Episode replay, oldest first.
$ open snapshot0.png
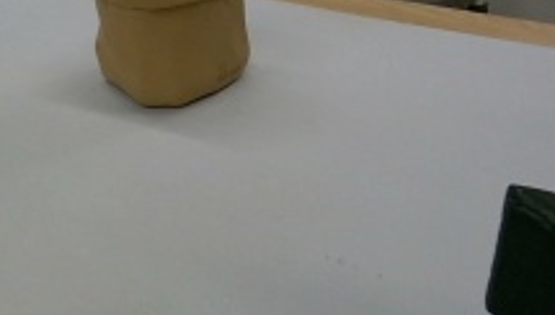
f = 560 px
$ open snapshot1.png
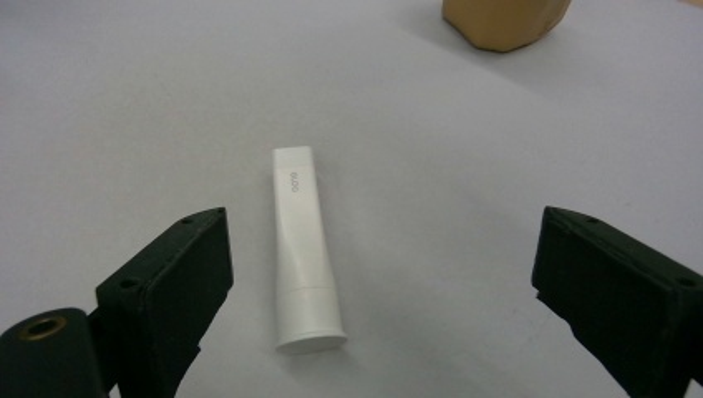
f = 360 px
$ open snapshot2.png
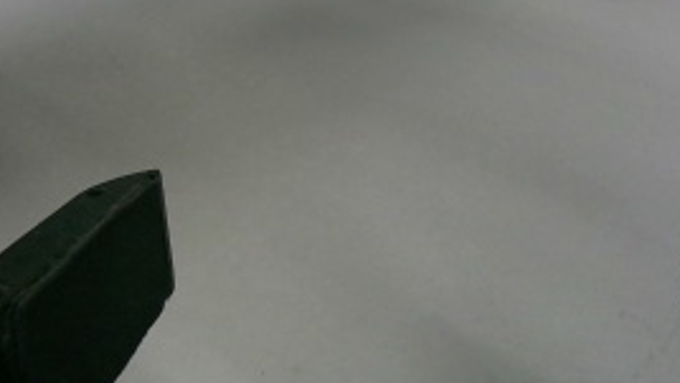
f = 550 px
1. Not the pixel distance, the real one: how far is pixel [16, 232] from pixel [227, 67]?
9.7 centimetres
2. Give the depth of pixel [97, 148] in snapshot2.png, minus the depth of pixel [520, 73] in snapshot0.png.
-14.2 centimetres
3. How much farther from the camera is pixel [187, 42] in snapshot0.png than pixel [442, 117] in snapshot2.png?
7.4 centimetres
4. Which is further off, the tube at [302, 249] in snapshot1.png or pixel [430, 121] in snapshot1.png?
pixel [430, 121] in snapshot1.png
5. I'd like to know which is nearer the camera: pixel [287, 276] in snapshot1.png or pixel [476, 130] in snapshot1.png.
pixel [287, 276] in snapshot1.png
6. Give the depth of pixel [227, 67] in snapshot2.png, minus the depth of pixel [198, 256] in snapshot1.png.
15.2 centimetres
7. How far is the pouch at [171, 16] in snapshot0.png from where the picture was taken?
26.0 centimetres
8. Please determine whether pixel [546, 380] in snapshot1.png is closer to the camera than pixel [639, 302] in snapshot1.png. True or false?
false
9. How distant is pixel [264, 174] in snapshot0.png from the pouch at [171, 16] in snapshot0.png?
8.5 centimetres
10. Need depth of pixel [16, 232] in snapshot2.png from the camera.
19.0 centimetres
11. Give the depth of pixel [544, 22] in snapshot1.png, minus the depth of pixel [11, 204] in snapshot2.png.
3.5 centimetres
